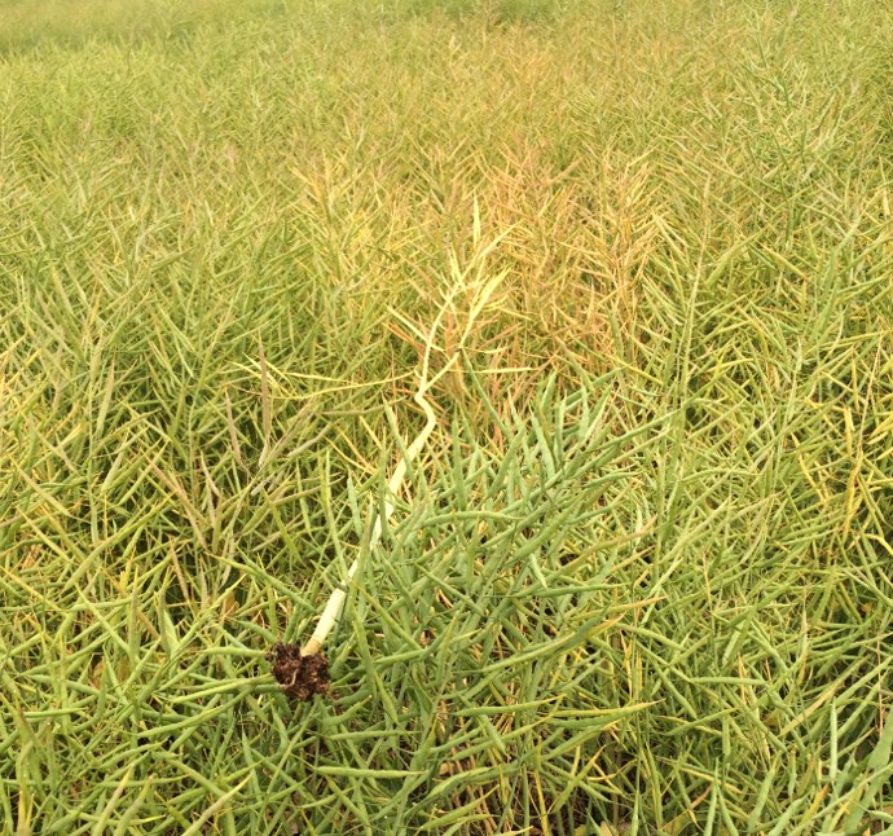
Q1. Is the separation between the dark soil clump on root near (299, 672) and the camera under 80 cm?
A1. no

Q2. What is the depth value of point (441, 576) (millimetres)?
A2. Looks like 1212 mm.

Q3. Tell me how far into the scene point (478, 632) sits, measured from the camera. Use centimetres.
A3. Approximately 119.5 cm.

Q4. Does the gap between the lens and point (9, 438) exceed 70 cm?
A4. yes

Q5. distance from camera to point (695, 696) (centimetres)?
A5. Point (695, 696) sits about 136.5 cm away.

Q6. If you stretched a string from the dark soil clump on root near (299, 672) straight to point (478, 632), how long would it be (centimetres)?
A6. That's roughly 15.8 cm.

